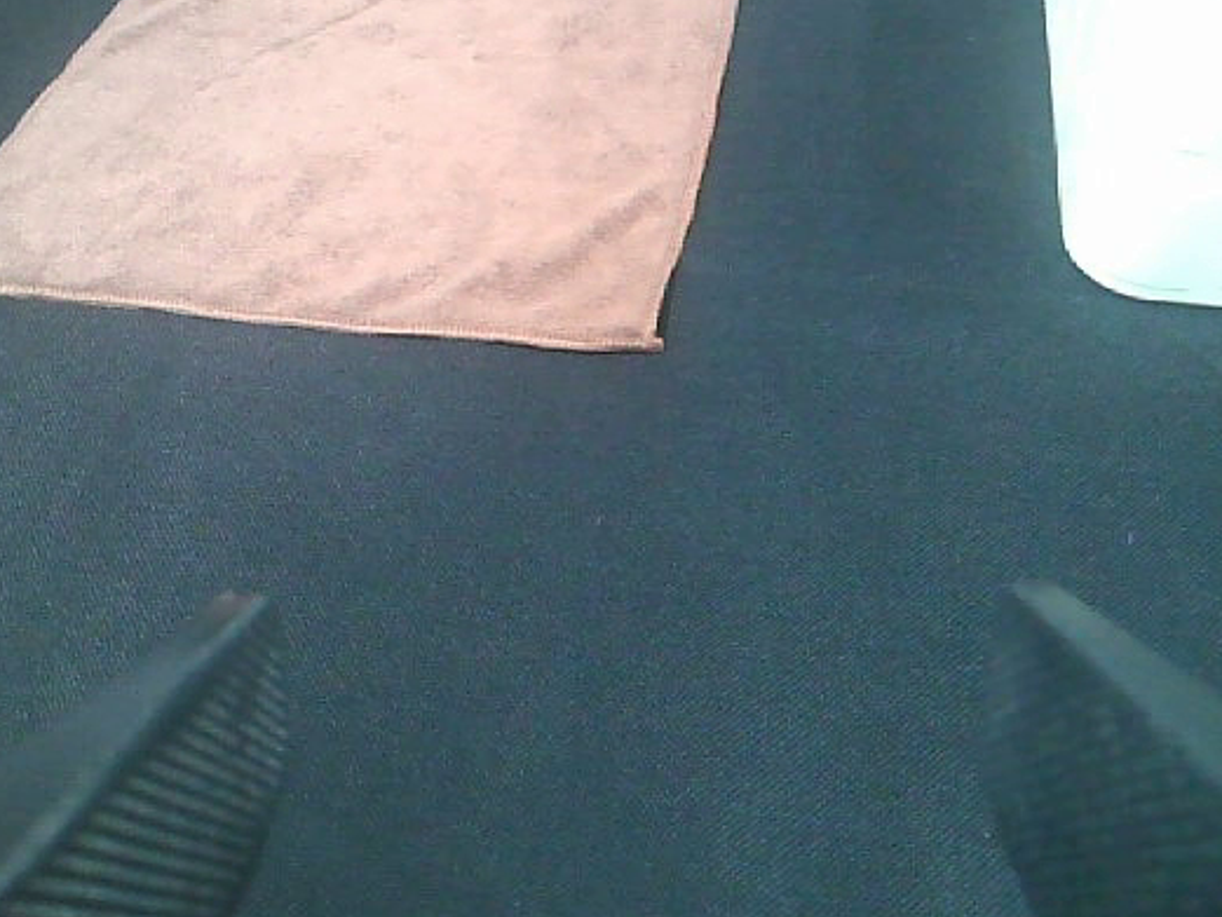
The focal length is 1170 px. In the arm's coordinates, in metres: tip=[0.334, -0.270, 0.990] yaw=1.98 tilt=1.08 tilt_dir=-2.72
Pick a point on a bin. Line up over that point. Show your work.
Bin: at (1213, 85)
Spot straight below the gripper: below the image
Gap right in the image ~ 0.168 m
Gap up in the image ~ 0.225 m
Image right, in the arm's axes = (cos(yaw), sin(yaw)) = (cos(1.98), sin(1.98)) = (-0.398, 0.917)
Image up, in the arm's axes = (-sin(yaw), cos(yaw)) = (-0.917, -0.398)
Move = gap right * image right + gap up * image up = 0.168 * (-0.398, 0.917) + 0.225 * (-0.917, -0.398) = (-0.273, 0.065) m
Goal = tip + move = (0.334, -0.270) + (-0.273, 0.065) = (0.061, -0.205) m
Length of the move = sqrt((-0.273)**2 + 0.065**2) = 0.281 m
Lined up to begin with (within 0.02 m)? 0.281 >= 0.02, so no
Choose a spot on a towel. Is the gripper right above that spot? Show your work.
Towel: at (371, 111)
Spot straight below the gripper: below the image
Gap right in the image ~ -0.104 m
Gap up in the image ~ 0.354 m
Image right, in the arm's axes = (cos(yaw), sin(yaw)) = (cos(1.98), sin(1.98)) = (-0.398, 0.917)
Image up, in the arm's axes = (-sin(yaw), cos(yaw)) = (-0.917, -0.398)
Move = gap right * image right + gap up * image up = -0.104 * (-0.398, 0.917) + 0.354 * (-0.917, -0.398) = (-0.283, -0.236) m
Goal = tip + move = (0.334, -0.270) + (-0.283, -0.236) = (0.051, -0.506) m
Length of the move = sqrt((-0.283)**2 + (-0.236)**2) = 0.368 m
Lined up (within 0.02 m)? 0.368 >= 0.02, so no
